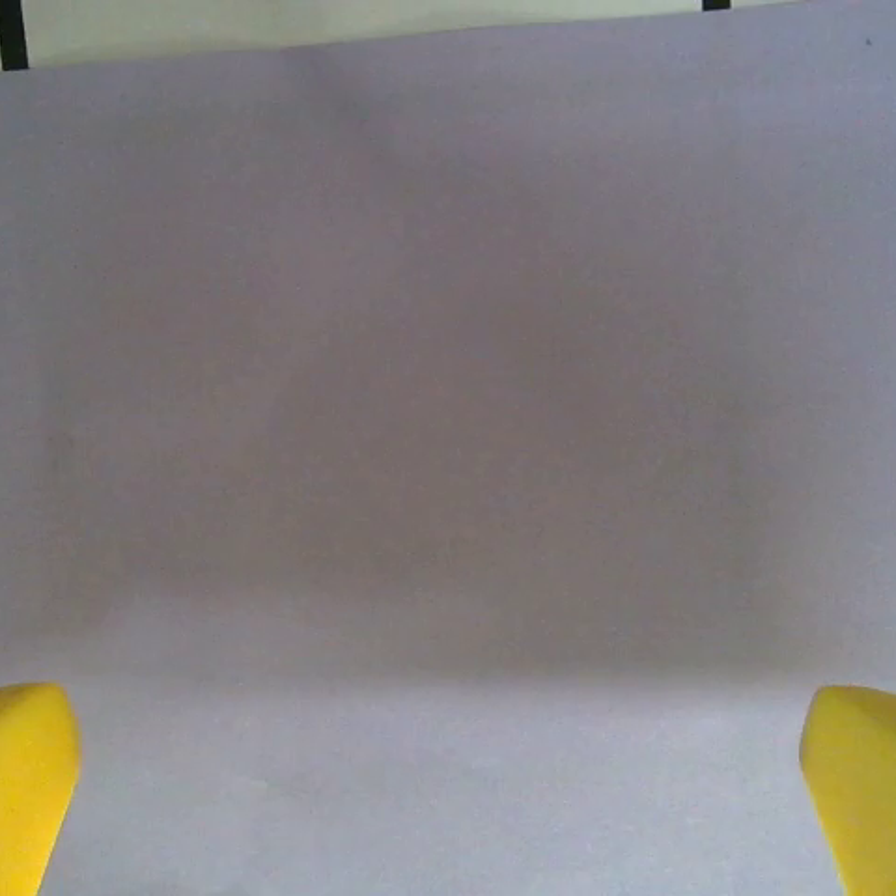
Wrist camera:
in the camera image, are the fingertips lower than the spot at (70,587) Yes.
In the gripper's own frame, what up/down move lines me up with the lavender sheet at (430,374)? 0.034m up.
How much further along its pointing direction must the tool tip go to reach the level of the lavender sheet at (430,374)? 0.034m.
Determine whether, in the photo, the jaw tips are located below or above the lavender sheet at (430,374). Below.
